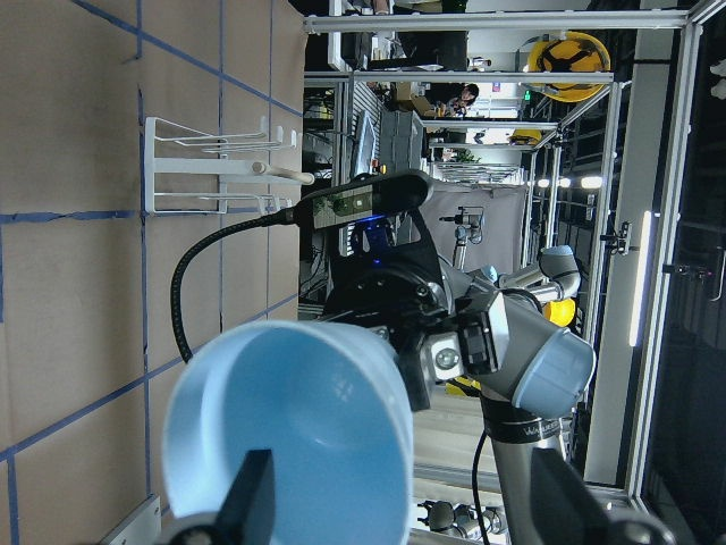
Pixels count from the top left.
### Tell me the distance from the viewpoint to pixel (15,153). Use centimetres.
52.1

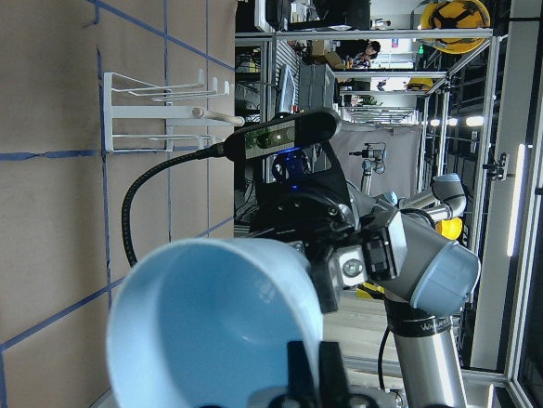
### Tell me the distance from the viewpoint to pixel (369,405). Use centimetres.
11.1

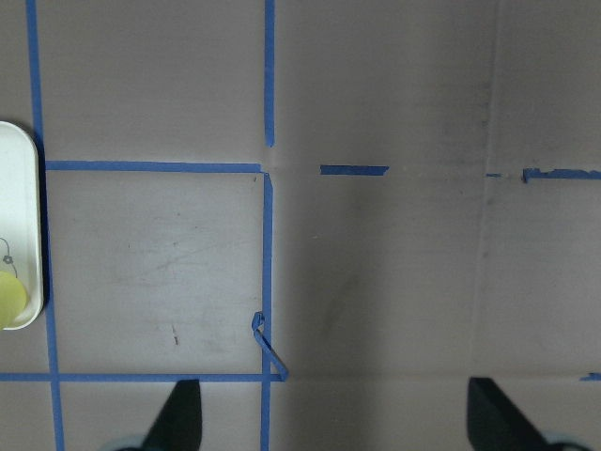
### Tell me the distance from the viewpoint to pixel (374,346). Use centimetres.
50.1

